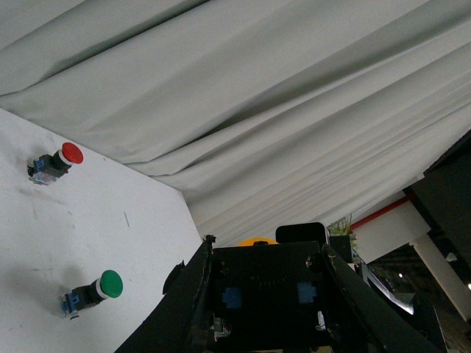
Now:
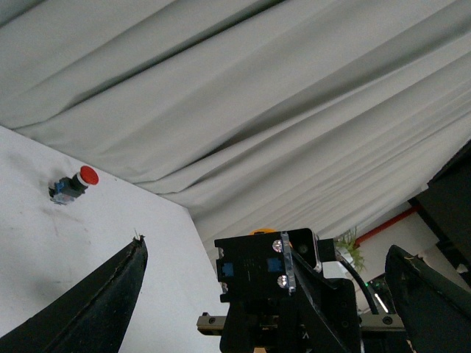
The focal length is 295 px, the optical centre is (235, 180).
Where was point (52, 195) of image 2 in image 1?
[31, 174]
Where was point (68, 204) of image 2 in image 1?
[49, 184]
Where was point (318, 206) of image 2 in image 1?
[315, 192]
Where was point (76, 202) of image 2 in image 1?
[58, 182]
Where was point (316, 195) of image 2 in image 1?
[313, 181]
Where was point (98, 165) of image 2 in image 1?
[84, 142]
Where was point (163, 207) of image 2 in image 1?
[156, 189]
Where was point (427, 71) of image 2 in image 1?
[439, 53]
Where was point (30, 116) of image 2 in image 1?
[4, 84]
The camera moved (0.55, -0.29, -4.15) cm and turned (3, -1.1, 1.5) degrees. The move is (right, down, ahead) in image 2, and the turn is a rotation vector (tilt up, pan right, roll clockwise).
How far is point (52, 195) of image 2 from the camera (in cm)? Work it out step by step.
In image 1: (31, 174)
Lens distortion: small
Without the rotation = (31, 174) rotated by (-3, 1.1, -1.5) degrees = (39, 195)
Parallax in x = 39 - 52 = -13 px
Pixels from centre = 39 - 235 = -196 px
Depth = (focal length · move right - pixels from centre · move ahead) / parallax = (295 · 0.55 - (-196) · (-4.15)) / (-13) = (162.25 - 813.4) / (-13) = -651.15 / (-13) = 50.1 cm
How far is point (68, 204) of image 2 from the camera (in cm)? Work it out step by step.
In image 1: (49, 184)
Lens distortion: small
Without the rotation = (49, 184) rotated by (-3, 1.1, -1.5) degrees = (57, 204)
Parallax in x = 57 - 68 = -11 px
Pixels from centre = 57 - 235 = -178 px
Depth = (focal length · move right - pixels from centre · move ahead) / parallax = (295 · 0.55 - (-178) · (-4.15)) / (-11) = (162.25 - 738.7) / (-11) = -576.45 / (-11) = 52.4 cm
